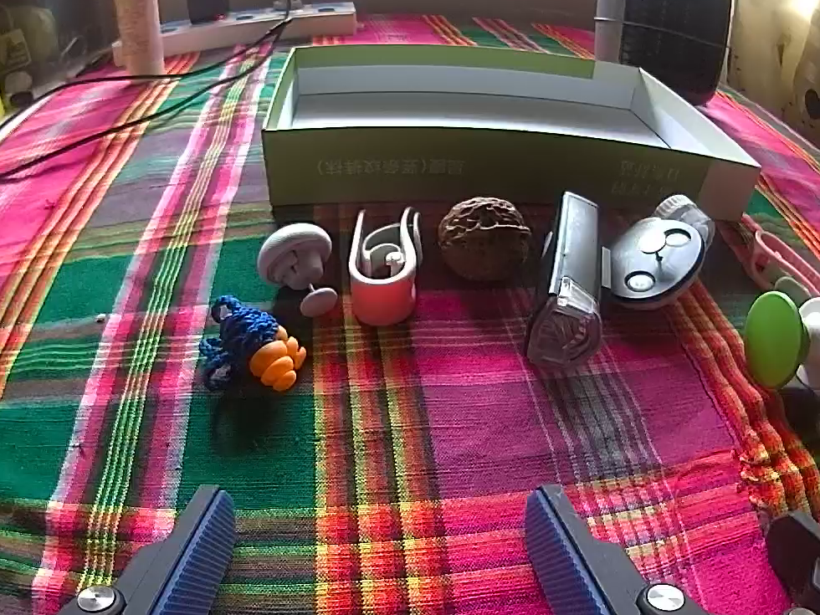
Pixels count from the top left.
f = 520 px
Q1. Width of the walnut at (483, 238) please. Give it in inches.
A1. 1.2 inches

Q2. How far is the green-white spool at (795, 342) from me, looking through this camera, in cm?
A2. 12.7 centimetres

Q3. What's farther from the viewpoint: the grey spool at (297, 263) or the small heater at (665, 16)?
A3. the small heater

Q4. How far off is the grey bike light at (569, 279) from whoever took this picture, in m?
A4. 0.140 metres

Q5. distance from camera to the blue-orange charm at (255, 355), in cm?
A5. 13.7 centimetres

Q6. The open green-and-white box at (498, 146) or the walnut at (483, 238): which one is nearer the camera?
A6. the walnut

